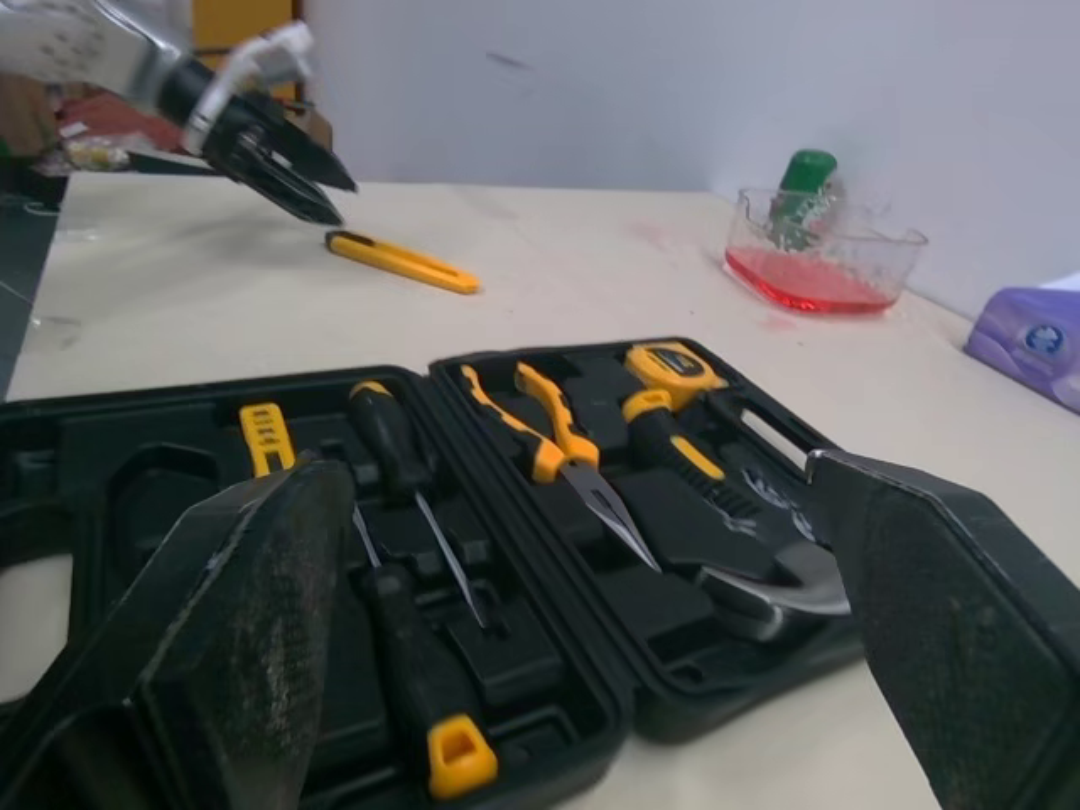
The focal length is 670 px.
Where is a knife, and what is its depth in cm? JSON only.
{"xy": [407, 264], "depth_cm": 53.1}
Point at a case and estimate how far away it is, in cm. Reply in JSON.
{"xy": [508, 508], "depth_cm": 27.1}
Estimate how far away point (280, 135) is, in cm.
49.3
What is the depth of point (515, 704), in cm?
21.1
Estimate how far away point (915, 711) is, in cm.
7.4
